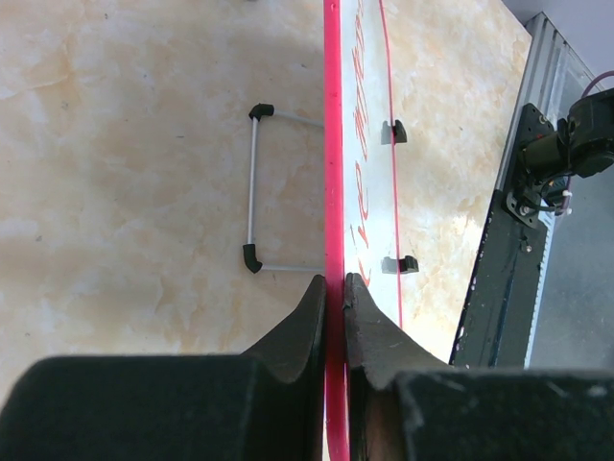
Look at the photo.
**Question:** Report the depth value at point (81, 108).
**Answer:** 326 millimetres

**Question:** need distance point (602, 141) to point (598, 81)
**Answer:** 351 millimetres

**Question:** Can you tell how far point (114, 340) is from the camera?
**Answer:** 308 millimetres

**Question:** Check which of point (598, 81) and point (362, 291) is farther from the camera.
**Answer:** Point (598, 81)

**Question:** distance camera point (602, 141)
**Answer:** 462 millimetres

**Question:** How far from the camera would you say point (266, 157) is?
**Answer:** 392 millimetres

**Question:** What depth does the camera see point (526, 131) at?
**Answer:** 602 millimetres

